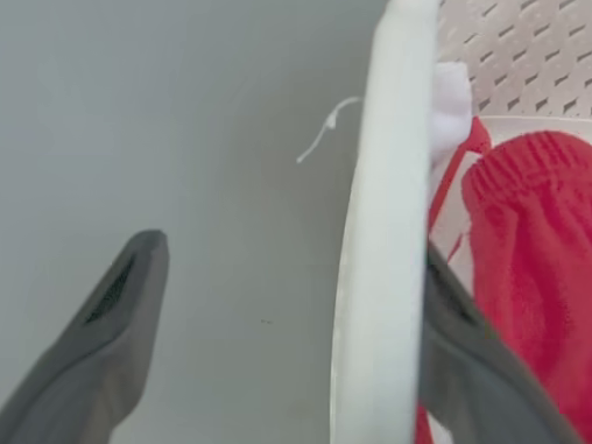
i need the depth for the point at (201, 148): Maybe 0.282 m.
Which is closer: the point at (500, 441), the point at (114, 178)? the point at (500, 441)
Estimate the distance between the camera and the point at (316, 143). About 0.288 m.
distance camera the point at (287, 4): About 0.296 m.
